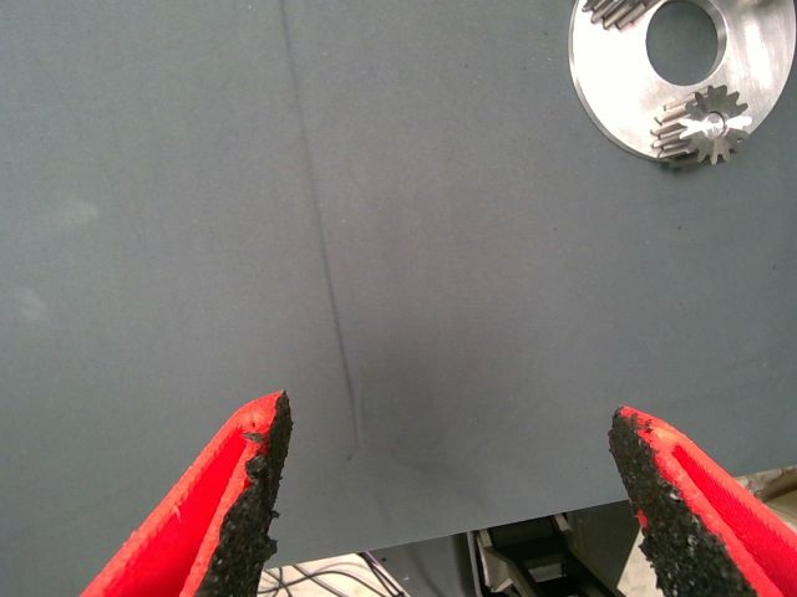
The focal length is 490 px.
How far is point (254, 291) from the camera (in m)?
0.281
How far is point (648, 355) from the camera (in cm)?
31.4
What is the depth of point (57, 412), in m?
0.279
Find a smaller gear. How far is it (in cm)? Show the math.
Pixel: (699, 129)
Endpoints: (689, 99), (715, 163)
Size in pixels = √((715 − 689)² + (163 − 99)²) = 69 px
Real size ≈ 4.0 cm
Distance = focal length × real size ÷ size in pixels = 490 × 4.0 ÷ 69 = 28.4 cm
